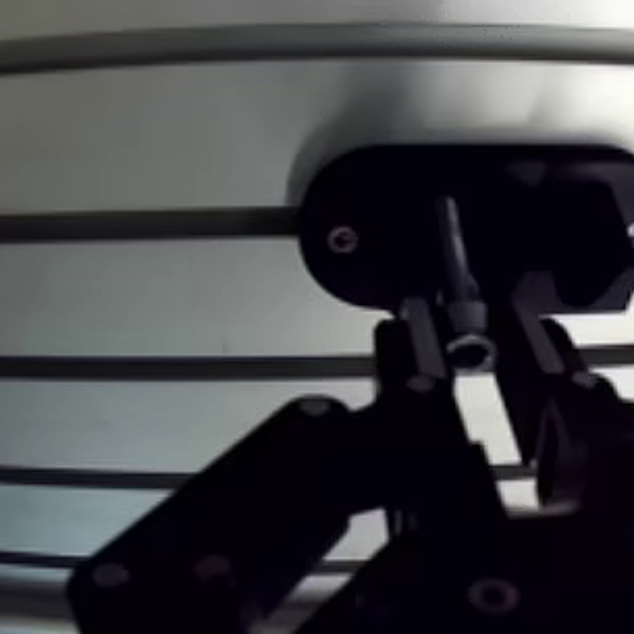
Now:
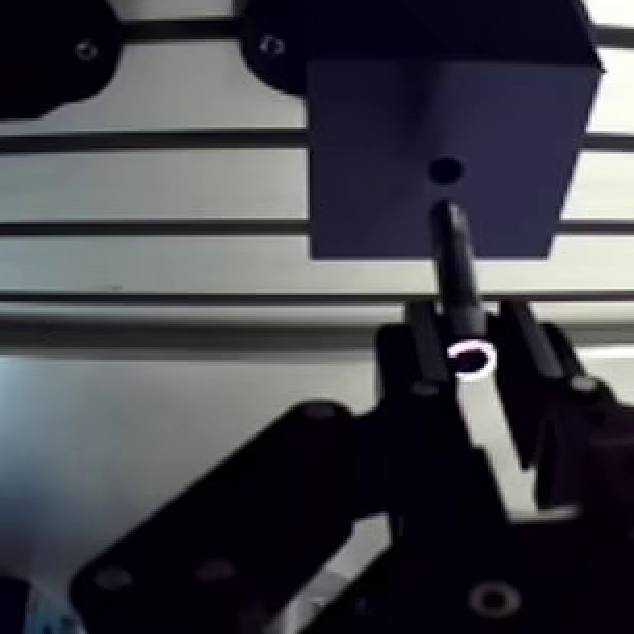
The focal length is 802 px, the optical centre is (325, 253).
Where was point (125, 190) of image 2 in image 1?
hidden
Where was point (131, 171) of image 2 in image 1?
hidden
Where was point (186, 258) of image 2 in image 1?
hidden
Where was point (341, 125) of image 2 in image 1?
out of view
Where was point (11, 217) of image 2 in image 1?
hidden
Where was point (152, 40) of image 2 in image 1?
out of view
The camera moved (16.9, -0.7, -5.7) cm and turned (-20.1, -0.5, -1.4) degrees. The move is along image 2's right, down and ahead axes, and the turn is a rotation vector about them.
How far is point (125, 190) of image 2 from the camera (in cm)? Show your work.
In image 1: hidden, so can't triangulate
Depth by eye ≈ 31.8 cm
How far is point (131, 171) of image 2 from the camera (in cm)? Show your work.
In image 1: hidden, so can't triangulate
Depth by eye ≈ 31.1 cm
